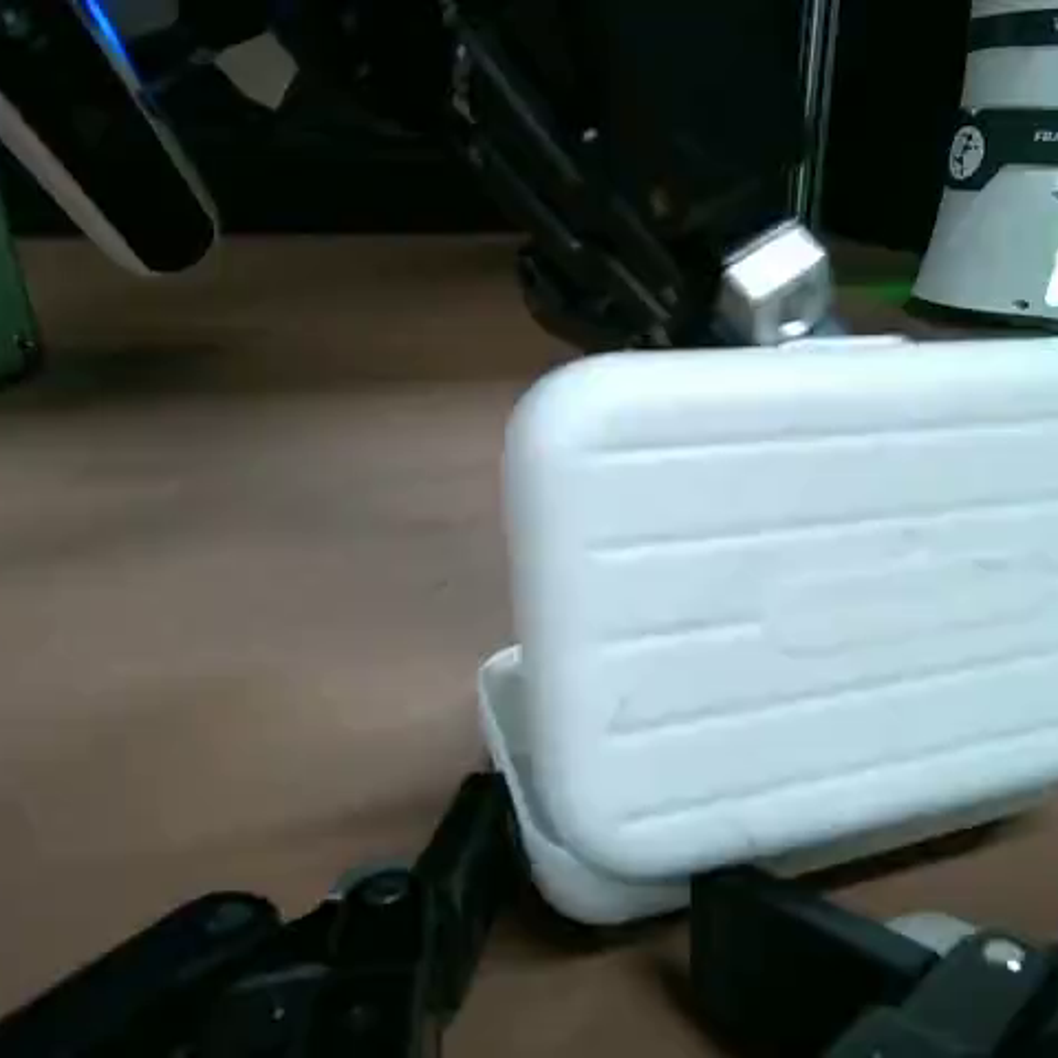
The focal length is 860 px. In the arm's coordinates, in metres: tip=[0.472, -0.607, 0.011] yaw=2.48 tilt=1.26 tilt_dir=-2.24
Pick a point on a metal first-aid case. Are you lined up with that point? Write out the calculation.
Metal first-aid case: pixel (843, 589)
Spot straight below the gripper: (614, 864)
Gap right in the picture: about 0.033 m
Gap up in the picture: about -0.018 m (measured parallel to the ground, though from here the point appears above the landing spot)
Picture right, in the arm's axes = (cos(yaw), sin(yaw)) = (cos(2.48), sin(2.48)) = (-0.789, 0.614)
Picture up, in the arm's axes = (-sin(yaw), cos(yaw)) = (-0.614, -0.789)
Move = gap right * picture right + gap up * picture up = 0.033 * (-0.789, 0.614) + (-0.018) * (-0.614, -0.789) = (-0.015, 0.034) m
Goal = tip + move = (0.472, -0.607) + (-0.015, 0.034) = (0.457, -0.573) m
Length of the move = sqrt((-0.015)^2 + 0.034^2) = 0.037 m
Lined up (within 0.02 m)? 0.037 >= 0.02, so no
